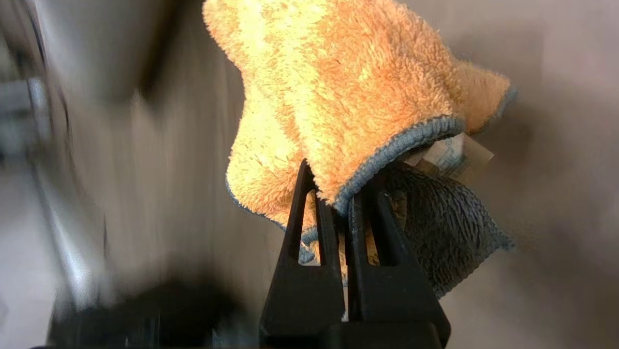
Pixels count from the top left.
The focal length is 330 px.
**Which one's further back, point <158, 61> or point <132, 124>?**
point <132, 124>

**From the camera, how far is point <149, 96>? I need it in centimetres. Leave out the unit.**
52.9

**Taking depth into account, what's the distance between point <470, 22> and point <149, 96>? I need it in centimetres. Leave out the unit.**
48.1

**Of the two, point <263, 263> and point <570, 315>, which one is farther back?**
point <263, 263>

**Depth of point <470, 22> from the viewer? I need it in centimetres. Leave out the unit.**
20.6

